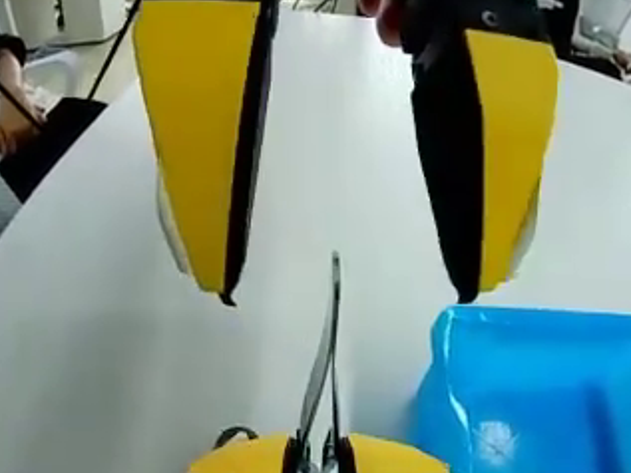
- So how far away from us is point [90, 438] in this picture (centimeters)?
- 14.4 centimetres
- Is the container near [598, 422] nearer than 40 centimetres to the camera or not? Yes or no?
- Yes
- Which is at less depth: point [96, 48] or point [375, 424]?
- Point [375, 424]
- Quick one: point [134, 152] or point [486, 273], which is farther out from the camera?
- Point [134, 152]
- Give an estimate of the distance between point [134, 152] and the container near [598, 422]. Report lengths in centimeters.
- 34.8 centimetres
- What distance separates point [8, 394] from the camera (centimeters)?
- 15.0 centimetres
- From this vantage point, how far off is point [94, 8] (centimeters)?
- 255.6 centimetres
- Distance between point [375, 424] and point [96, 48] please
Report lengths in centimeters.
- 337.3 centimetres
